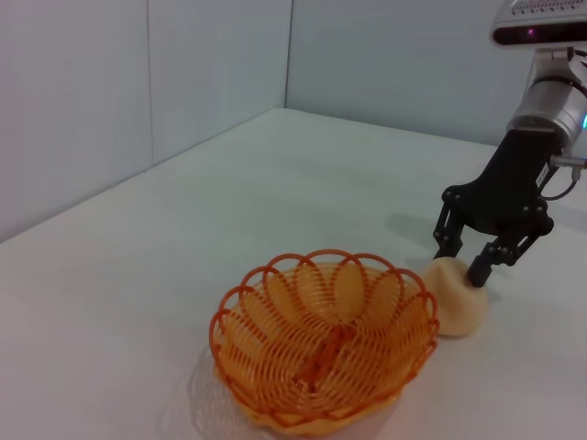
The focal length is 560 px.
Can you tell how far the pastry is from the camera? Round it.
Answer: Its depth is about 17 inches.
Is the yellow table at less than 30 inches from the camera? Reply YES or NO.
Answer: I can't spot any yellow table.
